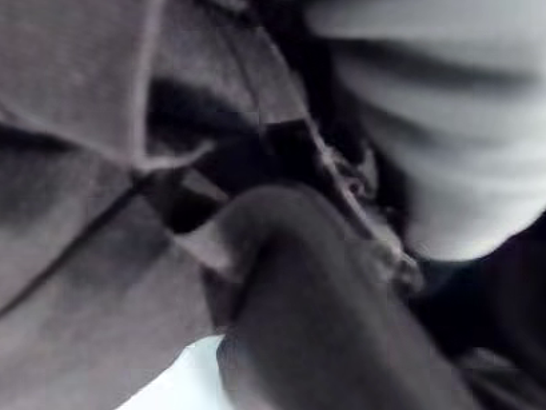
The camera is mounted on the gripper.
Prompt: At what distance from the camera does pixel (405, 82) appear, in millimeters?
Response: Approximately 59 millimeters.

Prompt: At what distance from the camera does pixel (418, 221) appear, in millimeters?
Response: Approximately 80 millimeters.

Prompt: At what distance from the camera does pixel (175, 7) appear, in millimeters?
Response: Approximately 59 millimeters.

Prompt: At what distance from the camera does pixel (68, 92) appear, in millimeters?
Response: Approximately 54 millimeters.

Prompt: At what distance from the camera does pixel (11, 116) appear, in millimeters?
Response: Approximately 58 millimeters.

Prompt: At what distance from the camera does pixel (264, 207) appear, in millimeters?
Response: Approximately 68 millimeters.

